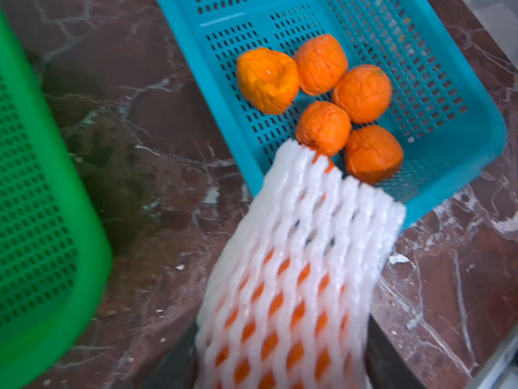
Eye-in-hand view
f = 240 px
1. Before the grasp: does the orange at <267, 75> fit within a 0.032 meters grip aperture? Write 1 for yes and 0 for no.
0
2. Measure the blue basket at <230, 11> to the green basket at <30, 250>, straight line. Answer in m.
0.342 meters
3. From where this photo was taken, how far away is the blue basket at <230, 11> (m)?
0.323 meters
